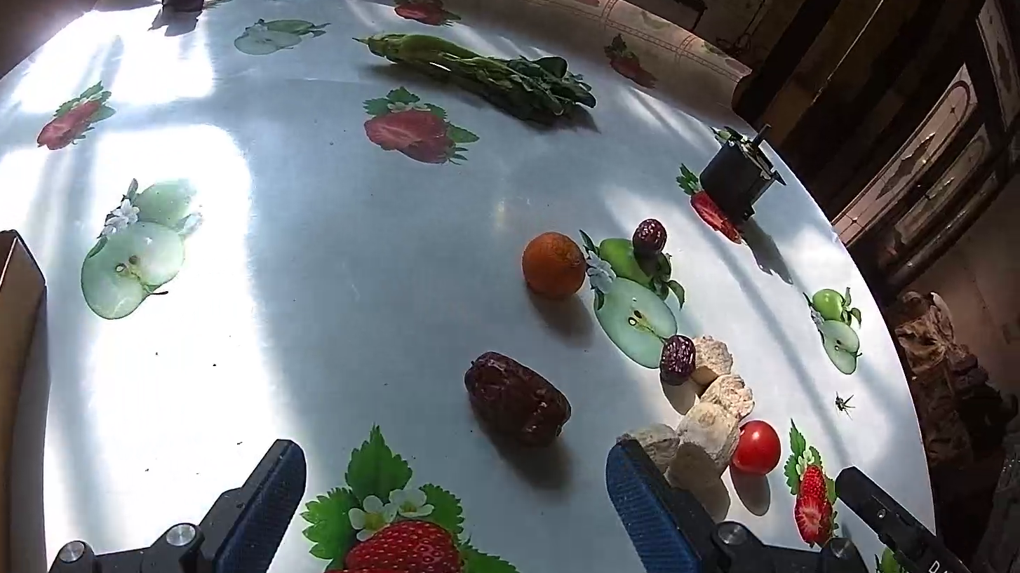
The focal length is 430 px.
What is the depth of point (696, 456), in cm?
16.4
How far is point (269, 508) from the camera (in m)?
0.087
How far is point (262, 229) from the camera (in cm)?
19.0
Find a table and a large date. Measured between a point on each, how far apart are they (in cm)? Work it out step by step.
Table: at (333, 274), depth: about 18.8 cm
Large date: at (517, 398), depth: about 15.6 cm
Offset in the image plane: about 9.2 cm
Depth offset = 18.8 - 15.6 = 3.2 cm
Straight-line distance = sqrt(offset in the image plane^2 + depth offset^2) = sqrt(9.2^2 + 3.2^2) = 9.7 cm
